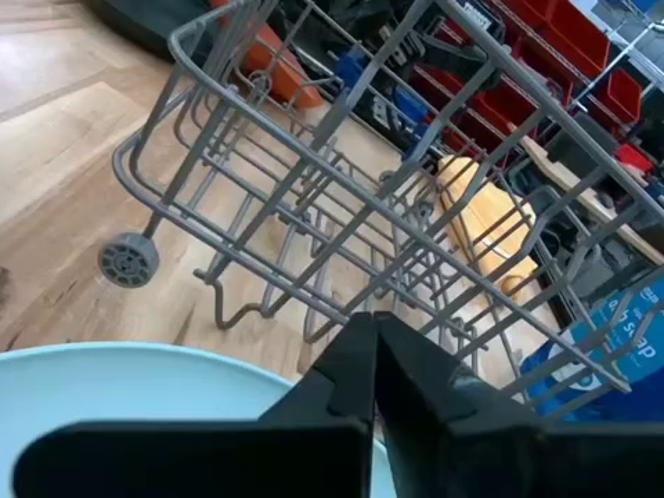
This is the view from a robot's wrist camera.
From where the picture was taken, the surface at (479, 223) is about 625 millimetres away.
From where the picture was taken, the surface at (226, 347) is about 247 millimetres away.
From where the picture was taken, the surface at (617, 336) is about 359 millimetres away.
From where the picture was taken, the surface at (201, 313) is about 254 millimetres away.
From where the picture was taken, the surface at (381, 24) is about 529 millimetres away.
